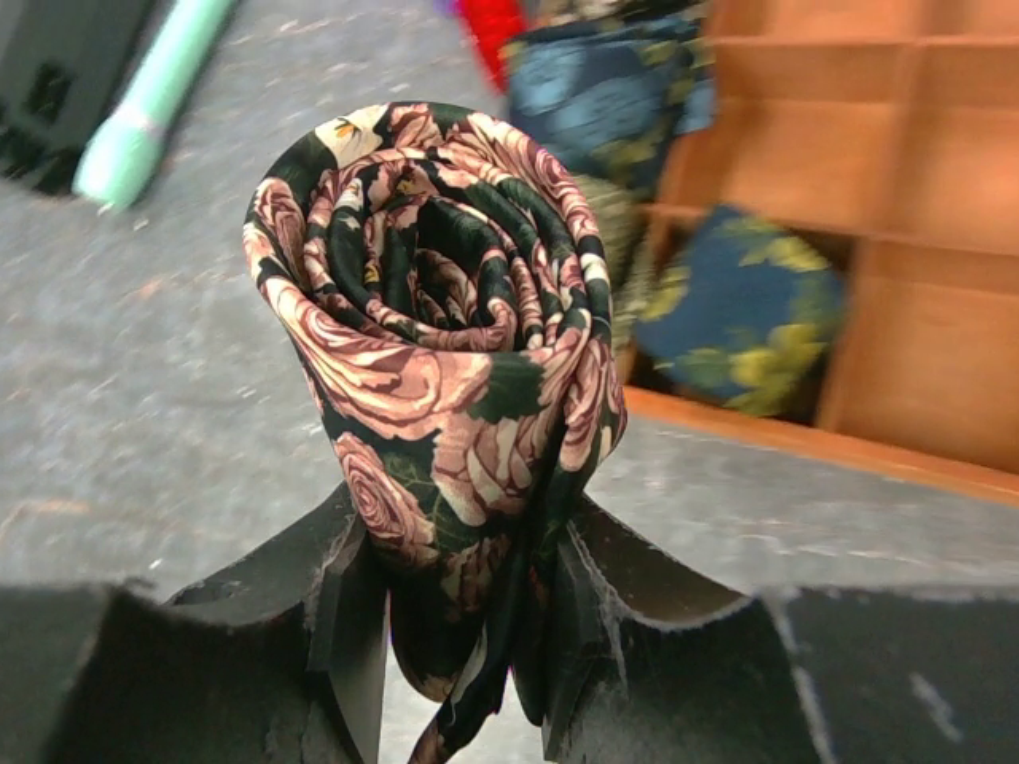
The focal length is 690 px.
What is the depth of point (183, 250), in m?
0.502
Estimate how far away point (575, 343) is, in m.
0.089
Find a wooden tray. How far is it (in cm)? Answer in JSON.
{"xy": [929, 134], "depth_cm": 31.2}
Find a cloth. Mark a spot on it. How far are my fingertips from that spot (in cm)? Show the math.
Where the fingertips would meet: pixel (460, 461), depth ≈ 15.0 cm
Cloth: pixel (422, 231), depth ≈ 11.4 cm
Forward = object depth − fingertip depth = 11.4 − 15.0 = -3.6 cm
Right of the fingertips ≈ -0.6 cm
Down from the fingertips ≈ -4.2 cm
Distance = √(forward² + right² + down²) = √((-3.6)² + (-0.6)² + (-4.2)²) = 5.6 cm
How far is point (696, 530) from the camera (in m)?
0.325
